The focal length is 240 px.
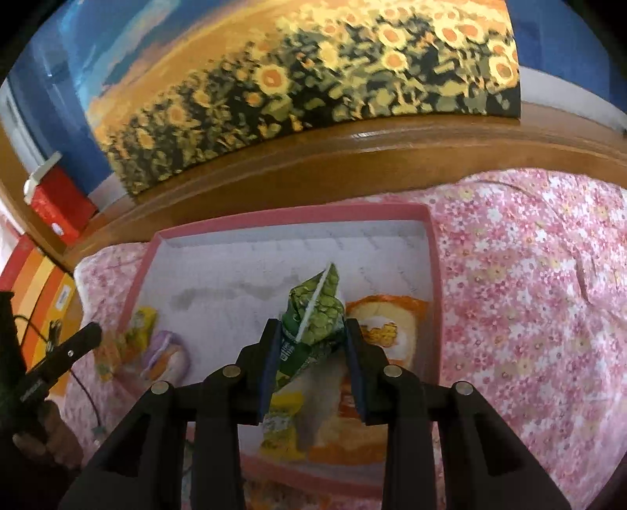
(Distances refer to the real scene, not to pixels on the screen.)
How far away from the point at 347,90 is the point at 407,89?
49 mm

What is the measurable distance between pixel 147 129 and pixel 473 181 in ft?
1.107

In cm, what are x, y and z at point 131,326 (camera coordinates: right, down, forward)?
(-19.6, 6.8, 19.7)

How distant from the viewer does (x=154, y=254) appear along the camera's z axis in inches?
9.32

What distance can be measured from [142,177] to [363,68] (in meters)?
0.293

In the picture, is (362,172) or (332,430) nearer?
(332,430)

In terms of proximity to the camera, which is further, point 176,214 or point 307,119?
point 176,214

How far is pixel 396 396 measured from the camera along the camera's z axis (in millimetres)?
66

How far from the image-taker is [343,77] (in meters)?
0.149

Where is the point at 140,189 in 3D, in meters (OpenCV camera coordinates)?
(-0.247, -0.104, 0.267)

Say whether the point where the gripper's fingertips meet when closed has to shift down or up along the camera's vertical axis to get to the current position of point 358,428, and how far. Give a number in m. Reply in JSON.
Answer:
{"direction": "down", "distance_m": 0.048}

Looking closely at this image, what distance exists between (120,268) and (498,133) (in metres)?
0.484

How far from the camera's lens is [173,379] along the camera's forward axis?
154mm

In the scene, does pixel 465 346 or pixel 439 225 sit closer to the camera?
pixel 465 346

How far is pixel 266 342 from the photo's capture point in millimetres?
98

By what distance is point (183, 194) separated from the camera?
219 millimetres

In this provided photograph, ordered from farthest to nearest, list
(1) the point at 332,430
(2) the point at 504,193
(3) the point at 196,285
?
(3) the point at 196,285
(2) the point at 504,193
(1) the point at 332,430

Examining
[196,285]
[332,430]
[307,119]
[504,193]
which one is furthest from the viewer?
[196,285]

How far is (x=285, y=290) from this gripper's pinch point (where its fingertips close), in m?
0.057

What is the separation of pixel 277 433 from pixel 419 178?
0.206 m

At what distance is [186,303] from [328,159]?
18.2 centimetres

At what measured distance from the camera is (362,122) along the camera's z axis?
174mm

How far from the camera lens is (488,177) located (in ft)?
0.486

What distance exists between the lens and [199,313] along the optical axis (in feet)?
0.642

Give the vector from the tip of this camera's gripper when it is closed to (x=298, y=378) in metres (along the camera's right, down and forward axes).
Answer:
(-0.011, 0.037, 0.011)

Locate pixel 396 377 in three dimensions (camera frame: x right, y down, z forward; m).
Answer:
(0.028, 0.039, 0.073)

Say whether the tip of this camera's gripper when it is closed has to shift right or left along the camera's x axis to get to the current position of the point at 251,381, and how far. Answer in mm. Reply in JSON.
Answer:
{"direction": "left", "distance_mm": 23}
